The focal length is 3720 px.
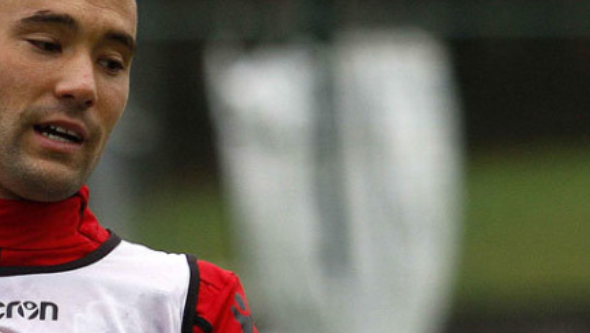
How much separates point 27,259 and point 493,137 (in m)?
28.2

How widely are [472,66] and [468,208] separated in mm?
4945

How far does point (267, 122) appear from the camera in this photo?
2049 cm

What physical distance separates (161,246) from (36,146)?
21093mm

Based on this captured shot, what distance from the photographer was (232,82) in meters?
21.2

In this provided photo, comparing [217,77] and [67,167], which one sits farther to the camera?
[217,77]

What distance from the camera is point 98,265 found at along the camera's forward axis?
479 cm

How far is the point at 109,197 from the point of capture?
18.8 metres

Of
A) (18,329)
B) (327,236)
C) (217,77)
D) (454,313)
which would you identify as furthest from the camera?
(454,313)

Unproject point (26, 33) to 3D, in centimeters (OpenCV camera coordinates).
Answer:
(-34, -17, 466)

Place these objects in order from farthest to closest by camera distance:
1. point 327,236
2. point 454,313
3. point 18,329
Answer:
1. point 454,313
2. point 327,236
3. point 18,329

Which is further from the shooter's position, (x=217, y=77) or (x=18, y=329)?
(x=217, y=77)

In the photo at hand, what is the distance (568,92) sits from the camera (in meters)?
27.9

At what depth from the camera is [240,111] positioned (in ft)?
68.4

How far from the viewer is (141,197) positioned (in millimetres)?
25200

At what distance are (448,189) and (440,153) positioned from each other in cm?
31

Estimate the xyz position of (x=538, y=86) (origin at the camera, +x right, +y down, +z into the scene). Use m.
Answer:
(1.84, -0.60, 28.09)

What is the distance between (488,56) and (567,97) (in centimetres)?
387

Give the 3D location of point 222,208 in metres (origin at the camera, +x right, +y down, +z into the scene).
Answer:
(-0.51, 0.29, 26.34)

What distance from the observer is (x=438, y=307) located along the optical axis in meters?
21.3

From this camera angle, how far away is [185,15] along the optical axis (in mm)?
22363

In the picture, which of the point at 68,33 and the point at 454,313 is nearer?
the point at 68,33

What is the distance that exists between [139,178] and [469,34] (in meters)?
3.18
